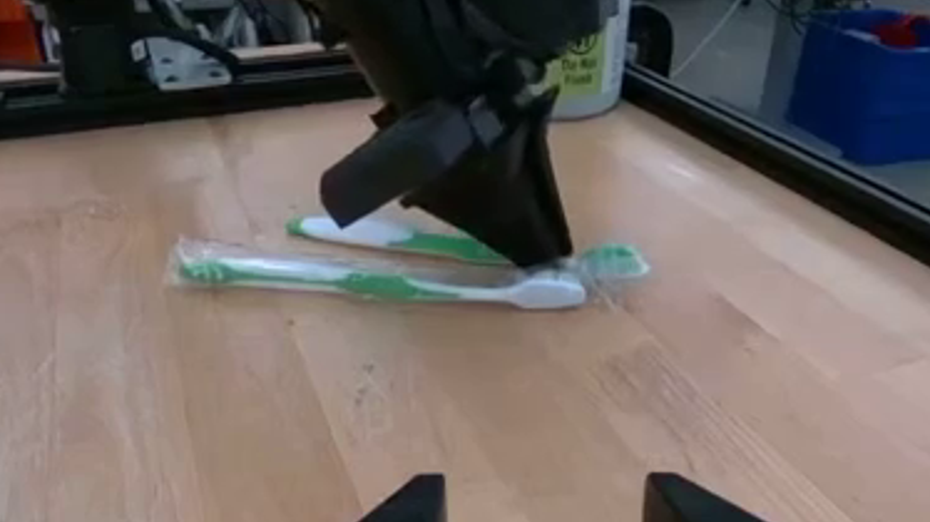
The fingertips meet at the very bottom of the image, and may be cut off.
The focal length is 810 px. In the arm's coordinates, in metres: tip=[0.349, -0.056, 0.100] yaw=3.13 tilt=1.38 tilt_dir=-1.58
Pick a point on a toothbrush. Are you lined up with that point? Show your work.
Toothbrush: at (548, 289)
Spot straight below the gripper: below the picture
Error right in the picture: about 0.024 m
Error up in the picture: about 0.237 m
Picture right, in the arm's axes = (cos(yaw), sin(yaw)) = (cos(3.13), sin(3.13)) = (-1.000, 0.012)
Picture up, in the arm's axes = (-sin(yaw), cos(yaw)) = (-0.012, -1.000)
Move = error right * picture right + error up * picture up = 0.024 * (-1.000, 0.012) + 0.237 * (-0.012, -1.000) = (-0.027, -0.237) m
New position = tip + move = (0.349, -0.056) + (-0.027, -0.237) = (0.322, -0.293) m
Length of the move = sqrt((-0.027)^2 + (-0.237)^2) = 0.239 m
Lined up (within 0.02 m)? 0.239 >= 0.02, so no
